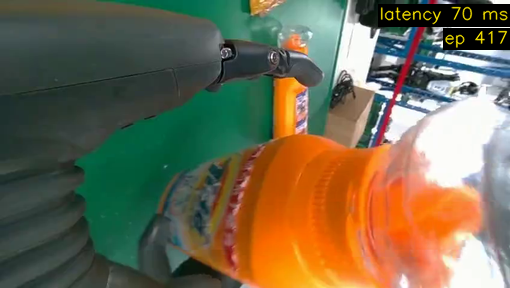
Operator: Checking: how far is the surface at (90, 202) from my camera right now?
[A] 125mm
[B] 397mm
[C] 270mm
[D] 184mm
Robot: C
